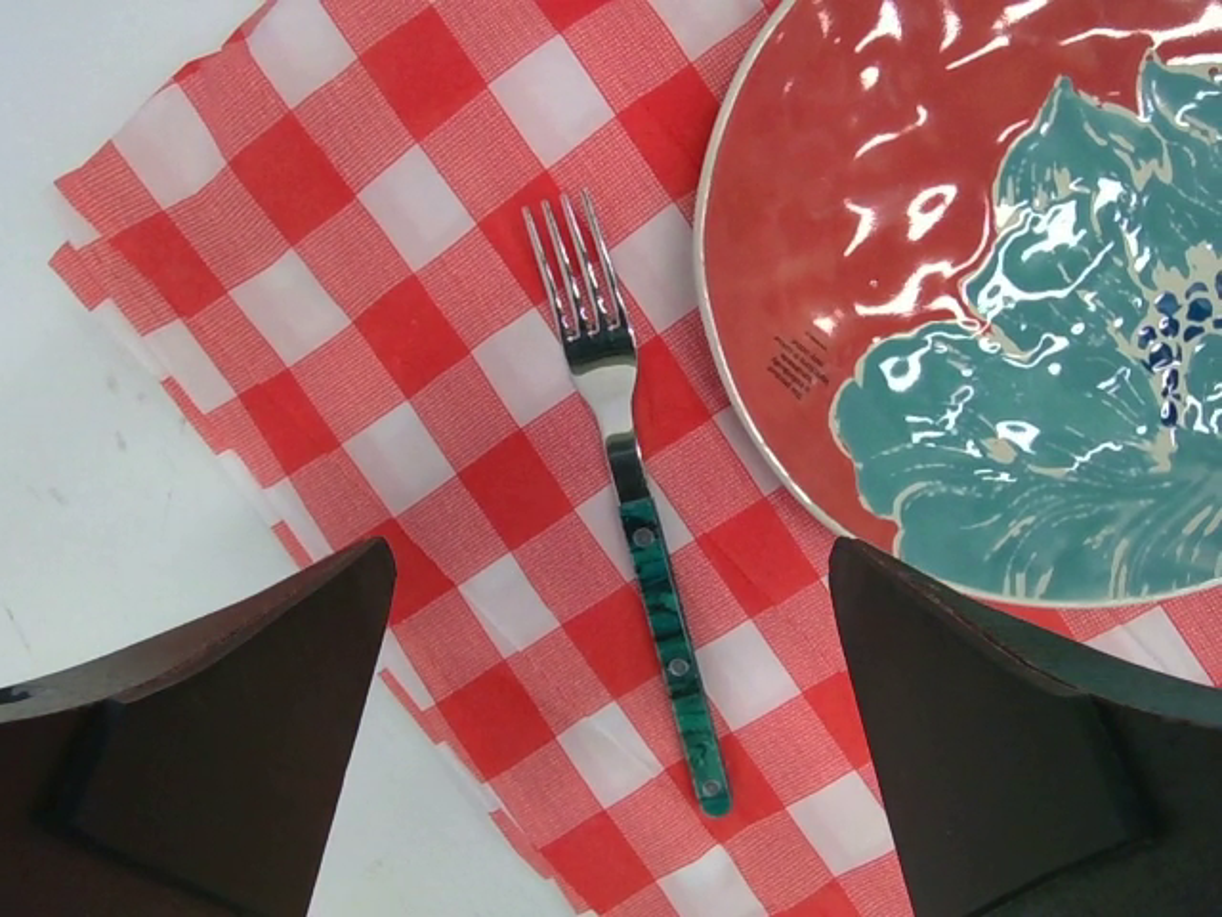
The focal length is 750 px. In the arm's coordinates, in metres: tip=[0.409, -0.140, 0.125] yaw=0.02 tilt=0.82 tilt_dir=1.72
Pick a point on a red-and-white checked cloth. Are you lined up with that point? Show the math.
Red-and-white checked cloth: at (298, 237)
Spot straight below the gripper: (653, 501)
Gap right in the picture: about -0.121 m
Gap up in the picture: about 0.089 m
Picture right, in the arm's axes = (cos(yaw), sin(yaw)) = (cos(0.02), sin(0.02)) = (1.000, 0.020)
Picture up, in the arm's axes = (-sin(yaw), cos(yaw)) = (-0.020, 1.000)
Move = gap right * picture right + gap up * picture up = -0.121 * (1.000, 0.020) + 0.089 * (-0.020, 1.000) = (-0.123, 0.087) m
Target = tip + move = (0.409, -0.140) + (-0.123, 0.087) = (0.286, -0.053) m
Length of the move = sqrt((-0.123)^2 + 0.087^2) = 0.151 m
Lined up (within 0.02 m)? 0.151 >= 0.02, so no
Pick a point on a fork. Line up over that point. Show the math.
Fork: at (592, 316)
Spot straight below the gripper: (653, 501)
Gap right in the picture: about -0.021 m
Gap up in the picture: about 0.061 m
Picture right, in the arm's axes = (cos(yaw), sin(yaw)) = (cos(0.02), sin(0.02)) = (1.000, 0.020)
Picture up, in the arm's axes = (-sin(yaw), cos(yaw)) = (-0.020, 1.000)
Move = gap right * picture right + gap up * picture up = -0.021 * (1.000, 0.020) + 0.061 * (-0.020, 1.000) = (-0.022, 0.061) m
Target = tip + move = (0.409, -0.140) + (-0.022, 0.061) = (0.387, -0.079) m
Length of the move = sqrt((-0.022)^2 + 0.061^2) = 0.065 m
Lined up before the move (within 0.02 m)? 0.065 >= 0.02, so no
